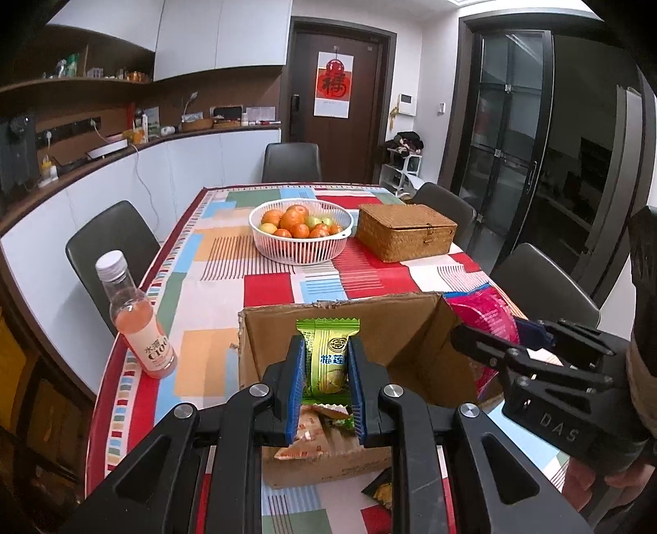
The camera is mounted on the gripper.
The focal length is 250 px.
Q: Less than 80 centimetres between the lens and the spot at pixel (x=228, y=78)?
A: No
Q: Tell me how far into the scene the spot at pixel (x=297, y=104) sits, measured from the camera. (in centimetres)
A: The camera sees the spot at pixel (x=297, y=104) at a depth of 188.3 centimetres.
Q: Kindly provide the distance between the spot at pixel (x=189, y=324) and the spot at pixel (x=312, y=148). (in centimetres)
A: The estimated distance from the spot at pixel (x=312, y=148) to the spot at pixel (x=189, y=324) is 154.3 centimetres.
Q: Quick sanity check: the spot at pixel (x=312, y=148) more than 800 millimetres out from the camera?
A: Yes
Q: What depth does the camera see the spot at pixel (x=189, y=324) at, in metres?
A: The z-distance from the camera to the spot at pixel (x=189, y=324) is 0.393 metres.
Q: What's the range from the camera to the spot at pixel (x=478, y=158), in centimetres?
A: In this image, the depth of the spot at pixel (x=478, y=158) is roughly 145.3 centimetres.
